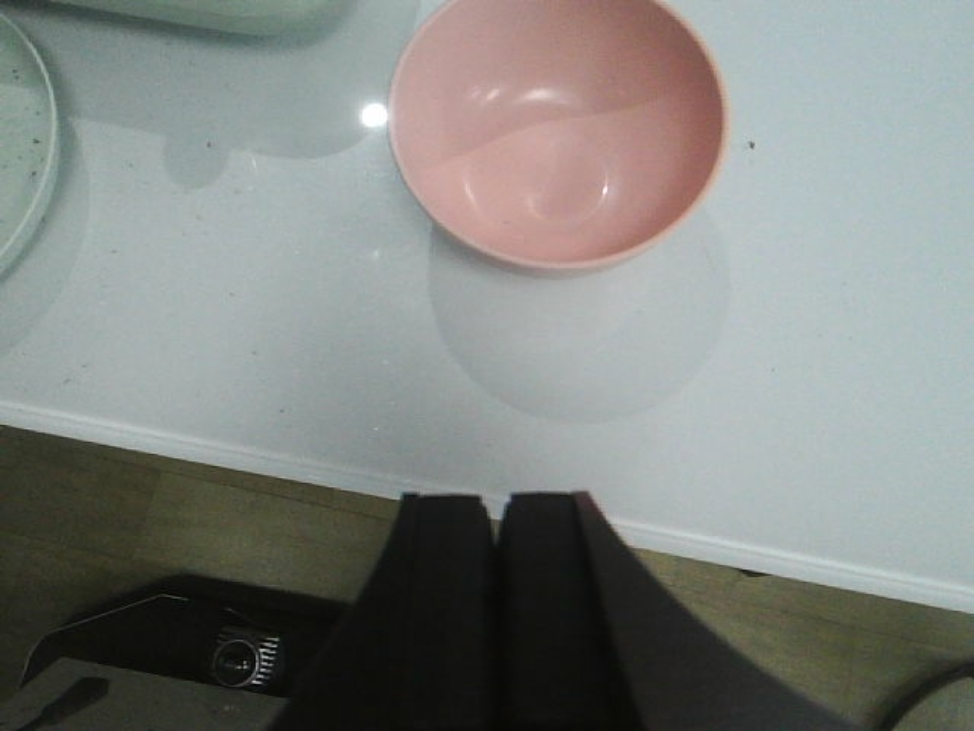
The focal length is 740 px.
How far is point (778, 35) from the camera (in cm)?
36.9
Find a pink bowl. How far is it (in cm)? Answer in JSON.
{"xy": [556, 125], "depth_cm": 34.2}
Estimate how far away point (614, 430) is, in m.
0.31
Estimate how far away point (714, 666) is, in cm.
7.1
